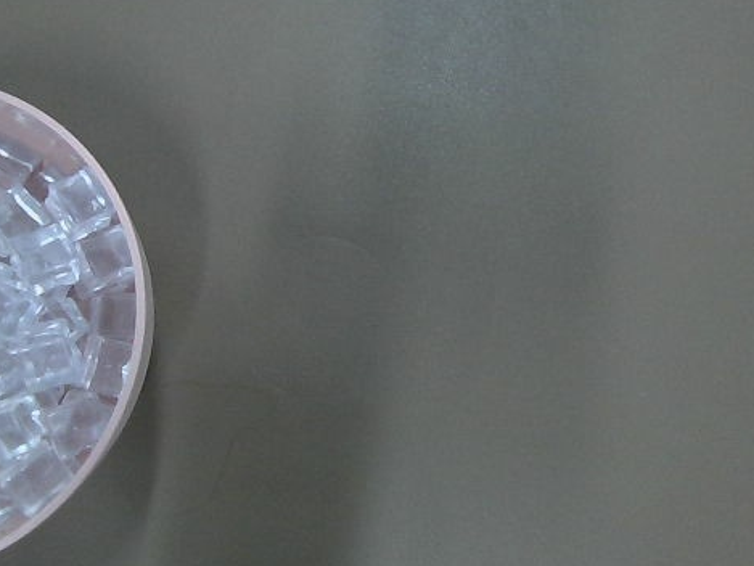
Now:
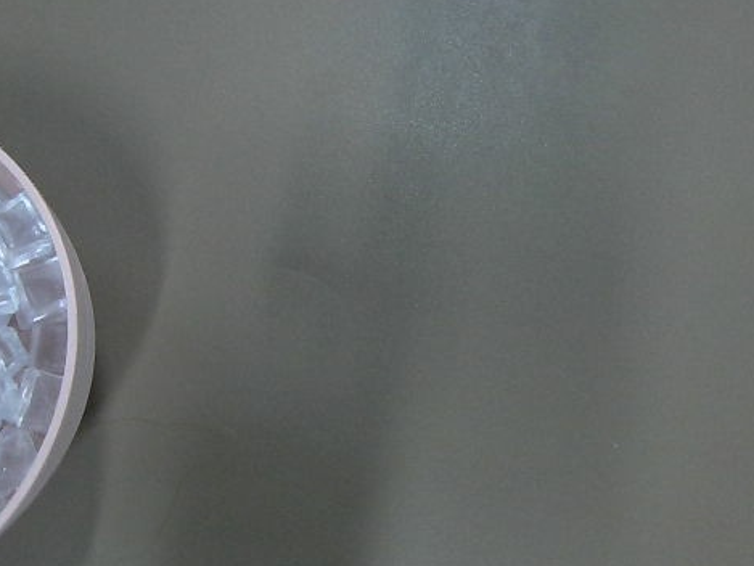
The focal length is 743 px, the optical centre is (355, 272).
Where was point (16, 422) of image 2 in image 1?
[84, 385]
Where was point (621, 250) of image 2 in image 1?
[644, 208]
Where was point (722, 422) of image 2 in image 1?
[743, 368]
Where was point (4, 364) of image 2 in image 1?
[68, 331]
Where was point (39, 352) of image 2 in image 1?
[101, 320]
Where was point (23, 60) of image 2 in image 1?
[63, 42]
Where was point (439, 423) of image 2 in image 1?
[476, 378]
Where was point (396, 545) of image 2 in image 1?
[438, 492]
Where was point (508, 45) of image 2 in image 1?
[531, 15]
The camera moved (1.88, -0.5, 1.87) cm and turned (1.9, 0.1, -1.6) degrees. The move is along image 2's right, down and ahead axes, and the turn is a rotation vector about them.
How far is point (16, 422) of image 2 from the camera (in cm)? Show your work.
Same point in image 1: (84, 385)
Lens distortion: small
With the camera's turn undone = (84, 385) rotated by (-1.9, -0.1, 1.6) degrees = (78, 403)
Disparity in x = 78 − 16 = 62 px
Pixels from centre = 78 − 355 = -277 px
Depth = (focal length × move right − pixels from centre × move ahead) ÷ disparity = (743 × 1.88 − (-277) × 1.87) ÷ 62 = (1396.84 − (-517.99)) ÷ 62 = 1914.83 ÷ 62 = 30.9 cm
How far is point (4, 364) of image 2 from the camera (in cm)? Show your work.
Same point in image 1: (68, 331)
Lens distortion: small
With the camera's turn undone = (68, 331) rotated by (-1.9, -0.1, 1.6) degrees = (64, 348)
Disparity in x = 64 − 4 = 60 px
Pixels from centre = 64 − 355 = -291 px
Depth = (focal length × move right − pixels from centre × move ahead) ÷ disparity = (743 × 1.88 − (-291) × 1.87) ÷ 60 = (1396.84 − (-544.17)) ÷ 60 = 1941.01 ÷ 60 = 32.4 cm
